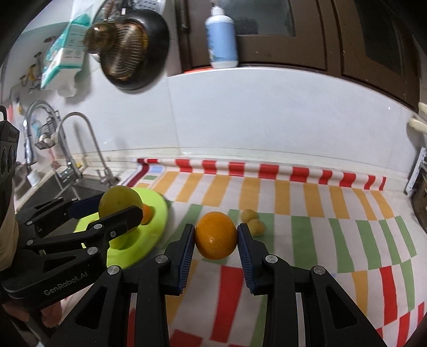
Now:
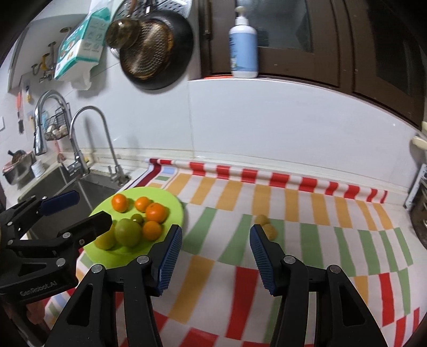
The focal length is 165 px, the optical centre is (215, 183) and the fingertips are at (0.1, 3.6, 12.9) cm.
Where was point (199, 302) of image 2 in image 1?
[184, 302]
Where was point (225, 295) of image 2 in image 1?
[210, 294]
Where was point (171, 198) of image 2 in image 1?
[156, 197]
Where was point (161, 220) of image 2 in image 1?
[145, 220]
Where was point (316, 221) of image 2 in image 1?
[308, 213]
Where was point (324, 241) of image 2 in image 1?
[317, 235]
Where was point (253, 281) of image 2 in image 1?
[239, 280]
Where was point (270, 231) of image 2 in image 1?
[256, 227]
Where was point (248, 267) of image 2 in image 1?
[234, 265]
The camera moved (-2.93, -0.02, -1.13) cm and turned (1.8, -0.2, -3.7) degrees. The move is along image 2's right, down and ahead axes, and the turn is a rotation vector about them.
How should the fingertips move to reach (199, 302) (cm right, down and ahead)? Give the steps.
Match in image 1: (184, 302)
Lens distortion: too large to triangulate
Depth ≈ 17.7 cm
Right of the camera ≈ -2.1 cm
Down from the camera ≈ 15.7 cm
Offset = (right, down, depth) − fingertips = (-2.1, 15.7, 17.7) − (0.1, 3.6, 12.9) = (-2.2, 12.1, 4.8) cm
Would closing now pinch that exact spot? no
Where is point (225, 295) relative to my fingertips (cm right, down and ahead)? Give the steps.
Match in image 1: (210, 294)
Lens distortion: too large to triangulate
Depth ≈ 18.5 cm
Right of the camera ≈ 1.3 cm
Down from the camera ≈ 15.0 cm
Offset = (right, down, depth) − fingertips = (1.3, 15.0, 18.5) − (0.1, 3.6, 12.9) = (1.2, 11.4, 5.6) cm
Would closing now pinch that exact spot? no
